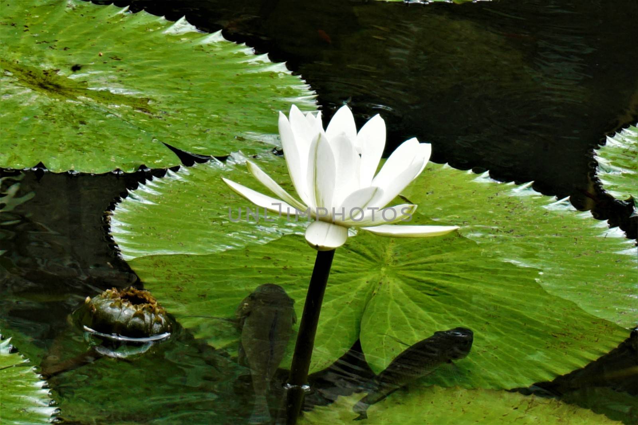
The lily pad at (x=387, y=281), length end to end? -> Best guess, 14 inches.
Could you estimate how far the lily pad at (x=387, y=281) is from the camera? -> About 26 inches from the camera.
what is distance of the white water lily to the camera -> It's about 21 inches away.
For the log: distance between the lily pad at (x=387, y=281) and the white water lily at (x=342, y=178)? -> Around 6 inches.
